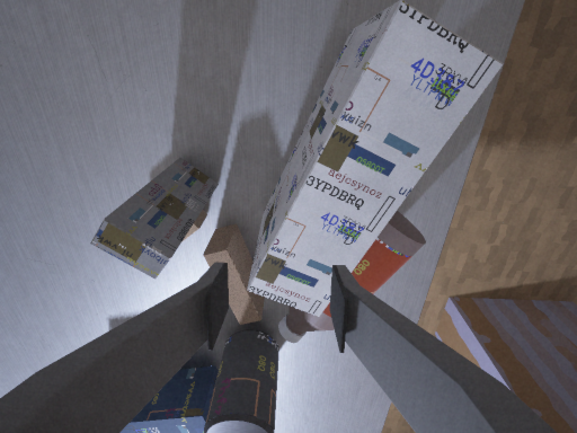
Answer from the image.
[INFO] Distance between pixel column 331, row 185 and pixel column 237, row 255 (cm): 15.8
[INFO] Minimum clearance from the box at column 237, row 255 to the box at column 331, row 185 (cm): 3.3
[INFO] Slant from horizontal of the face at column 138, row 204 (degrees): 90
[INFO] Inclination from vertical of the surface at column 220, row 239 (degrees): 0
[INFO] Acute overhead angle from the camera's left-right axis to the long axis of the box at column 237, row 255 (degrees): 73
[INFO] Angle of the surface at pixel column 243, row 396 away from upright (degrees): 0
